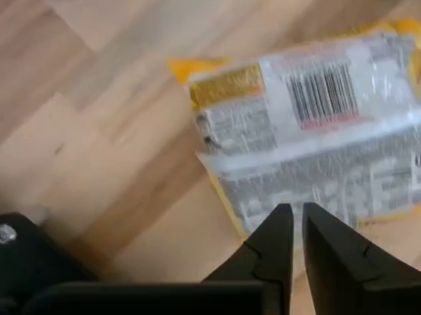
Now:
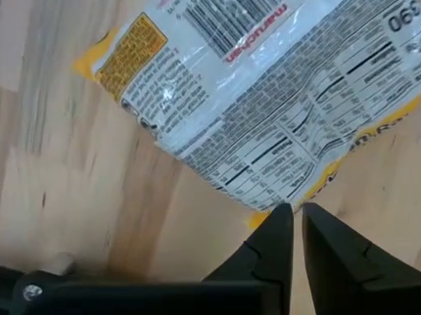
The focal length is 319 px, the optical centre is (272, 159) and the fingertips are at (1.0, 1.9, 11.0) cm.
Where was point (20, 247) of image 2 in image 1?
[1, 182]
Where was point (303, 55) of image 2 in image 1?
[356, 151]
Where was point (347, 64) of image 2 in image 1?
[377, 170]
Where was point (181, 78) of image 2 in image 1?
[261, 123]
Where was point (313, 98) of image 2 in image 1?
[345, 182]
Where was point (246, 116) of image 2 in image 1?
[295, 174]
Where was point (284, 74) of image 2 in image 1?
[338, 158]
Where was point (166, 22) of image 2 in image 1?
[272, 79]
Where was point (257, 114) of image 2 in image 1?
[304, 176]
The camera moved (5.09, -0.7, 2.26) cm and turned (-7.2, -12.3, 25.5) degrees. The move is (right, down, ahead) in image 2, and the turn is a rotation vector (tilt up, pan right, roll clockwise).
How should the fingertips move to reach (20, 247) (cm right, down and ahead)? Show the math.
Same point in image 1: (1, 182)
Lens distortion: small
Without the rotation = (1, 182) rotated by (7.2, 12.3, -25.5) degrees = (126, 227)
Shift in x = 126 − 20 = 106 px
Pixels from centre = 126 − 272 = -146 px
Depth = (focal length × move right − pixels from centre × move ahead) ÷ shift = (319 × 5.09 − (-146) × 2.26) ÷ 106 = (1623.71 − (-329.96)) ÷ 106 = 1953.67 ÷ 106 = 18.4 cm
Right of the camera ≈ -14.8 cm
Down from the camera ≈ 5.2 cm
Offset = (right, down, depth) − fingertips = (-14.8, 5.2, 18.4) − (1.0, 1.9, 11.0) = (-15.8, 3.3, 7.4) cm
Between the fingers? no
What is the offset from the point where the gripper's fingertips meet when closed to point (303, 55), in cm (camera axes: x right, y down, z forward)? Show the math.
Same point in image 1: (356, 151)
Lens distortion: small
Without the rotation = (356, 151) rotated by (7.2, 12.3, -25.5) degrees = (412, 54)
Shift in x = 412 − 303 = 109 px
Pixels from centre = 412 − 272 = 140 px
Depth = (focal length × move right − pixels from centre × move ahead) ÷ shift = (319 × 5.09 − 140 × 2.26) ÷ 109 = (1623.71 − 316.4) ÷ 109 = 1307.31 ÷ 109 = 12.0 cm
Right of the camera = (x − centre x) × depth ÷ focal length = (303 − 272) × 12.0 ÷ 319 = 1.2 cm
Down from the camera = (y − centre y) × depth ÷ focal length = (55 − 159) × 12.0 ÷ 319 = -3.9 cm
Offset = (right, down, depth) − fingertips = (1.2, -3.9, 12.0) − (1.0, 1.9, 11.0) = (0.2, -5.8, 1.0) cm
Between the fingers? no
